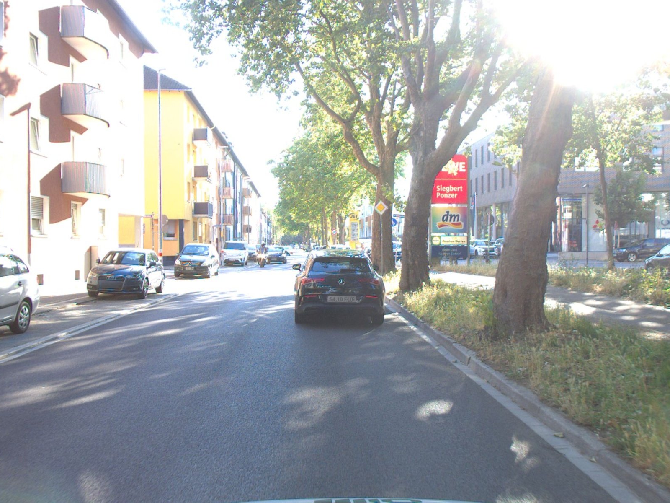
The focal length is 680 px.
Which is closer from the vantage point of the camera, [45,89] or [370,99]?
[45,89]

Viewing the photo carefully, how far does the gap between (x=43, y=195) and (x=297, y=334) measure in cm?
1528

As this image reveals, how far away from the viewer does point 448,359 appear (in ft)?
30.6

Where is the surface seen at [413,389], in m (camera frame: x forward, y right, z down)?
(7.31, 0.85, 1.41)

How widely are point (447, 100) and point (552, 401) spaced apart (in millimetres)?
13250

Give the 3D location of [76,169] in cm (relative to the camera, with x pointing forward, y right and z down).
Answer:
(2501, -961, -289)

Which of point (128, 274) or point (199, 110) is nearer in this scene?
point (128, 274)

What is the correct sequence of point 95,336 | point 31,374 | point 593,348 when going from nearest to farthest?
point 593,348
point 31,374
point 95,336

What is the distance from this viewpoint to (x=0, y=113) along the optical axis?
2040 cm

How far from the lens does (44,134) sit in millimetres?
23771

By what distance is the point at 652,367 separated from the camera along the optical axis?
23.5 feet

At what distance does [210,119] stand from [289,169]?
11.3m

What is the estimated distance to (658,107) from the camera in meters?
36.9

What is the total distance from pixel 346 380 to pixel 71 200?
69.1 feet

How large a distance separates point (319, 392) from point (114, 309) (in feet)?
36.8

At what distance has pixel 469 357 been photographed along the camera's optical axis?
29.9 feet

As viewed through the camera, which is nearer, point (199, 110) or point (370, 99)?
point (370, 99)

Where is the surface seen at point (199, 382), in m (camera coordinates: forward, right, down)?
(7.54, -1.51, 1.39)

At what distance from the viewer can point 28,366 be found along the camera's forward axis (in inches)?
355

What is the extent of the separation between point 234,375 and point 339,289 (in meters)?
4.54

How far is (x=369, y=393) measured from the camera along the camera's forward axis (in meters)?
6.94

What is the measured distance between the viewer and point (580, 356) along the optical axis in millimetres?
7695

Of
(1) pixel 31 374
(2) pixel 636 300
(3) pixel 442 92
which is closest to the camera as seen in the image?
(1) pixel 31 374
